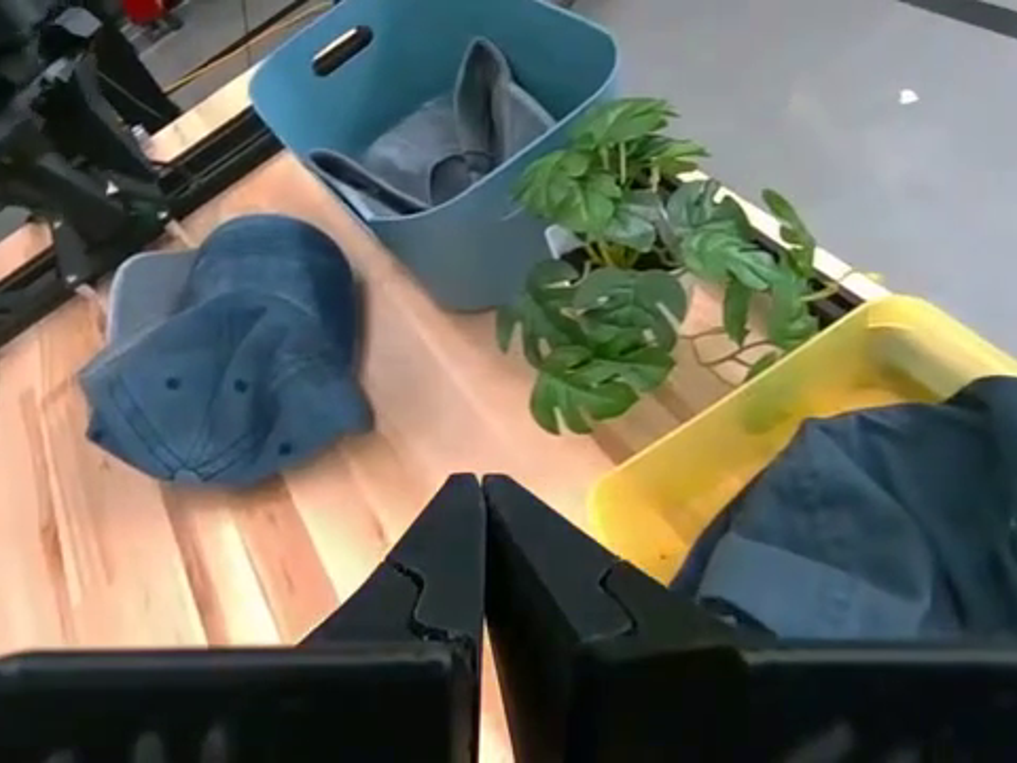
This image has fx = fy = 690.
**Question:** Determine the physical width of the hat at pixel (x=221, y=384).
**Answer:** ~20.2 centimetres

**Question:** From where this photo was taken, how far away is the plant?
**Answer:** ~34.6 centimetres

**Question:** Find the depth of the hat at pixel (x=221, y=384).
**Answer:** ~47.4 centimetres

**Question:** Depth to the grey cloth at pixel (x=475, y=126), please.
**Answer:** ~54.5 centimetres

